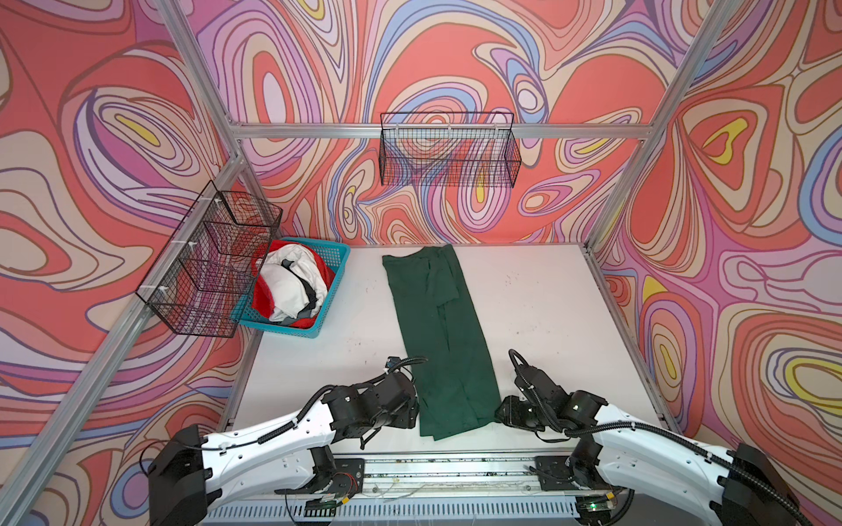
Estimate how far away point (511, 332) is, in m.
1.003
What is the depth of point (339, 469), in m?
0.748
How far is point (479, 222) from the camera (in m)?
1.219
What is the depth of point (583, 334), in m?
1.003
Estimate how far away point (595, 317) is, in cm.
105.9
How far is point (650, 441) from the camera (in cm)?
50.9
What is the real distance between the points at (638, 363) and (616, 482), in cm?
48.6
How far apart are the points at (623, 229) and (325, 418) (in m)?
1.088
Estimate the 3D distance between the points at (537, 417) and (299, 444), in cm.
47.8
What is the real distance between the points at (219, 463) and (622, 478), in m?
0.671
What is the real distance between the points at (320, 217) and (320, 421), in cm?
84.0
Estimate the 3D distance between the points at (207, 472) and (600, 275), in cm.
127.0
